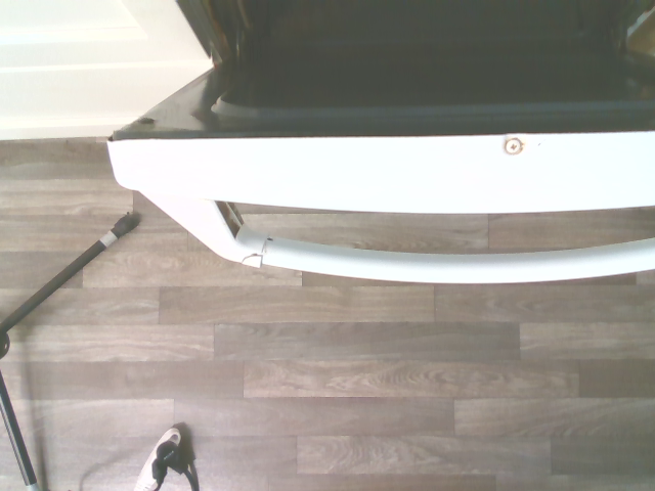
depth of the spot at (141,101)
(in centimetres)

Looks like 87.8 centimetres.

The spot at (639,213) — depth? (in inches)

The spot at (639,213) sits about 43.5 inches away.

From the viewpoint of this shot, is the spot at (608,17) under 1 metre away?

Yes.

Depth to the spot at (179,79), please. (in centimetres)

Around 78.6 centimetres.

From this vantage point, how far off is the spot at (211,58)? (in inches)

Close to 28.2 inches.

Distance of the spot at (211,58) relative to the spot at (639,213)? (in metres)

Just about 0.802 metres.

